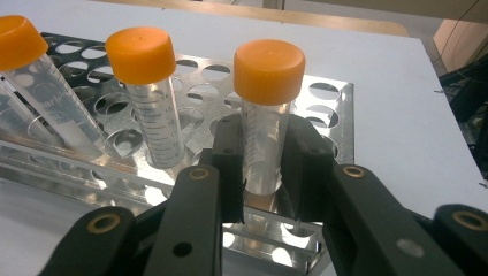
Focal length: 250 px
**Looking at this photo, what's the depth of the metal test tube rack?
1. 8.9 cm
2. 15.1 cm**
2.

